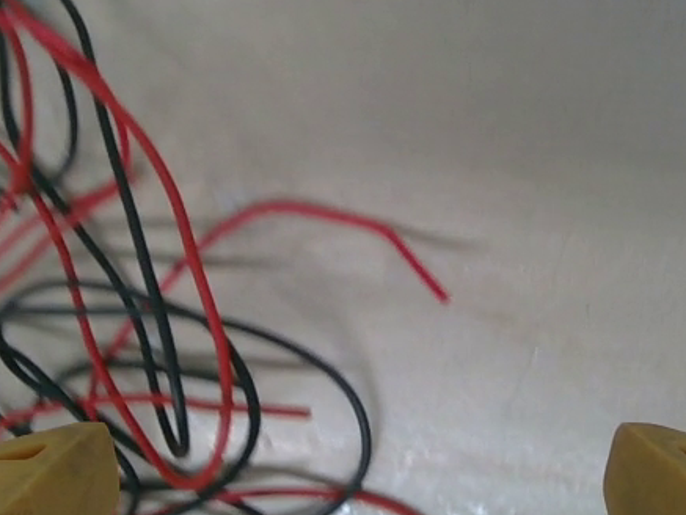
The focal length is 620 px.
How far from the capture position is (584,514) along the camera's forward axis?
0.618 feet

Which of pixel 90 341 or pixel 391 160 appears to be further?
pixel 90 341

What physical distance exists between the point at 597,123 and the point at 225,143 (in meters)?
0.115

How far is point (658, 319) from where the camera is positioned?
0.578 ft

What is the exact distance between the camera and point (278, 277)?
204 mm

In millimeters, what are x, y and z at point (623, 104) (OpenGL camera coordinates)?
(80, 43, -171)

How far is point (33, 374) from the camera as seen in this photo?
0.221 m

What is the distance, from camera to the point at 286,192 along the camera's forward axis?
0.199 meters

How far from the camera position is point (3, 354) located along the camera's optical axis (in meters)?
0.221

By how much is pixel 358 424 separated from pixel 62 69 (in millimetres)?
157

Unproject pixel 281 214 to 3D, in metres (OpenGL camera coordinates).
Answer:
(-0.020, 0.014, -0.201)

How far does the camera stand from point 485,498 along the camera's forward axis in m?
0.195

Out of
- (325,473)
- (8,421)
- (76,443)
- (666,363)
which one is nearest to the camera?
(76,443)

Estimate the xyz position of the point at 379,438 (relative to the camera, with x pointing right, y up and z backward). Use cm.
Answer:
(1.2, -5.8, -20.2)

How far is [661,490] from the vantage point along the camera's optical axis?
0.080m

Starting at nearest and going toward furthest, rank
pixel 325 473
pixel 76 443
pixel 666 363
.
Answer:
pixel 76 443 → pixel 666 363 → pixel 325 473

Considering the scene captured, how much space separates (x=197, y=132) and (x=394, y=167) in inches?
2.66

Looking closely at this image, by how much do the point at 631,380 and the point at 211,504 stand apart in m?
0.146

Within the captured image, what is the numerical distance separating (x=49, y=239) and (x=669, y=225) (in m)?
0.201

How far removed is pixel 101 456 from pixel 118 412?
13.6cm

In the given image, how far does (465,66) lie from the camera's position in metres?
0.181

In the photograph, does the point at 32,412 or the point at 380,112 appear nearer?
the point at 380,112
